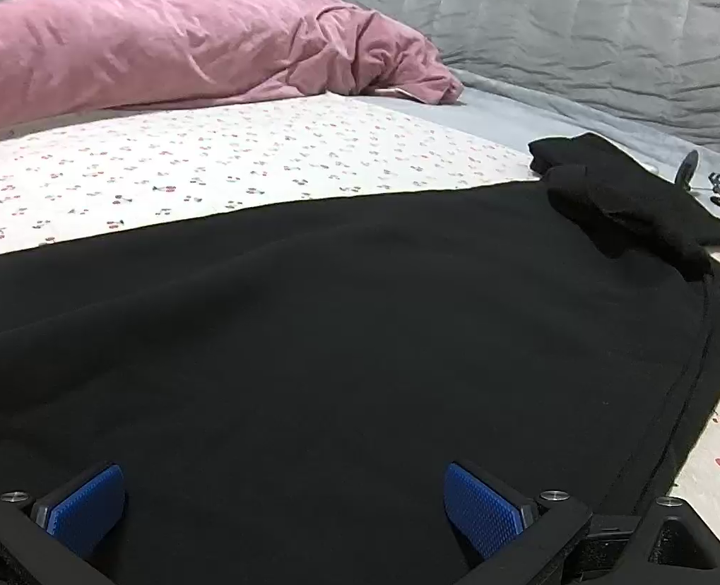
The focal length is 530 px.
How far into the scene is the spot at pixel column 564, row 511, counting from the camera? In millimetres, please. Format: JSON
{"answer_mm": 92}
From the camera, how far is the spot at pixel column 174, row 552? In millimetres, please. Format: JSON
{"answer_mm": 112}
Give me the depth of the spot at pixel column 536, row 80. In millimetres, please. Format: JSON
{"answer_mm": 1146}
